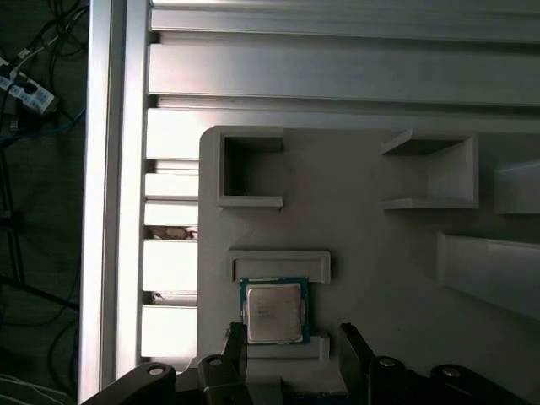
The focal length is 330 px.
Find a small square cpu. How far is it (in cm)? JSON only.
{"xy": [272, 303], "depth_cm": 18.1}
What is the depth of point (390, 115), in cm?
20.6
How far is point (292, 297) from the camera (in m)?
0.182
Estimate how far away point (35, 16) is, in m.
1.039
